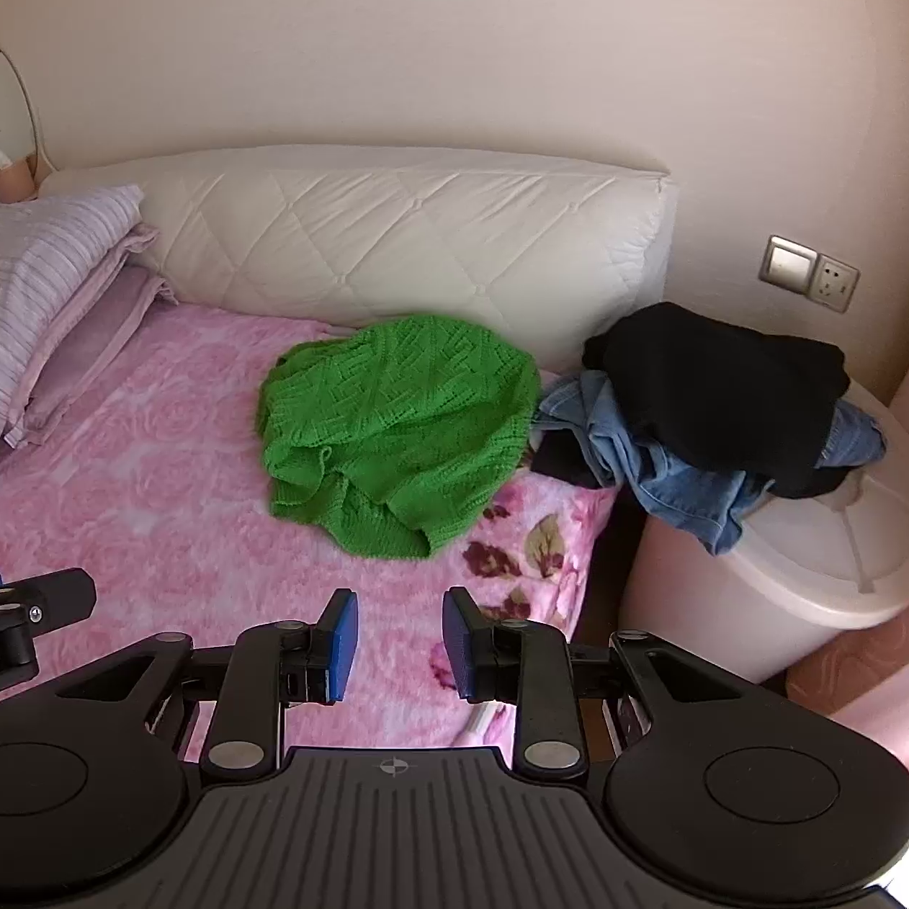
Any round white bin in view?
Yes.
